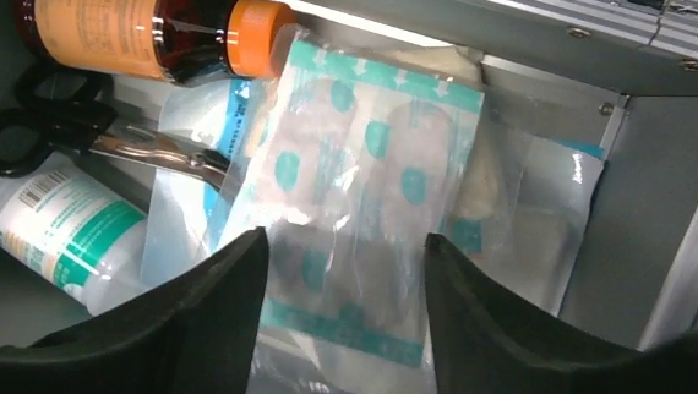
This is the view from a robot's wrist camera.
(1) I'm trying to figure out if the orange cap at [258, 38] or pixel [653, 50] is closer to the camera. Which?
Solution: Between the orange cap at [258, 38] and pixel [653, 50], the one closer to the camera is pixel [653, 50].
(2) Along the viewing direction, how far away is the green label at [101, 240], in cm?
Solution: The range from the camera to the green label at [101, 240] is 20.8 cm.
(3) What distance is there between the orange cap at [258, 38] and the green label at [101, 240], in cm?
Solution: In the real scene, the orange cap at [258, 38] and the green label at [101, 240] are separated by 10.0 cm, point to point.
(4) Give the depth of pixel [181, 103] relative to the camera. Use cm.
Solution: The depth of pixel [181, 103] is 21.9 cm.
